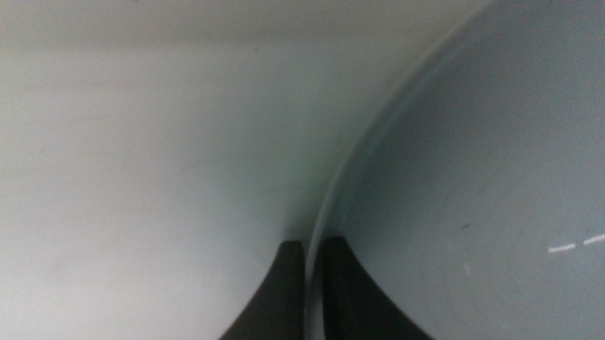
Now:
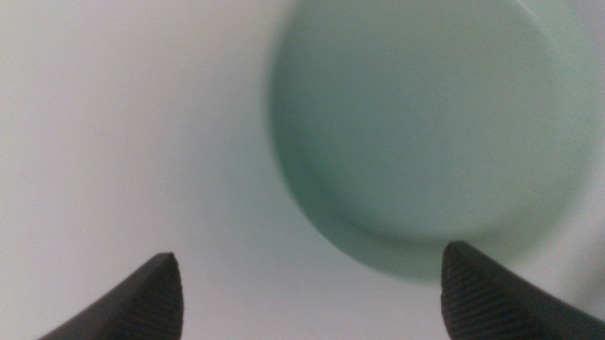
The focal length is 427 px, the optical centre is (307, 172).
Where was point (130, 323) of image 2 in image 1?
on the gripper
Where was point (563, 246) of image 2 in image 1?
out of view
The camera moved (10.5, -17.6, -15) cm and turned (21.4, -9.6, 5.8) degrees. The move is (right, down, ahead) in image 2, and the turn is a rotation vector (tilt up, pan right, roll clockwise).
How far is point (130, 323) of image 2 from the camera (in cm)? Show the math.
Same point in image 1: it moves with the camera, so can't triangulate
Depth by eye ≈ 8.4 cm
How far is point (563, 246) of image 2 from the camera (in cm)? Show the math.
Same point in image 1: out of view, so can't triangulate
Depth by eye ≈ 25.3 cm
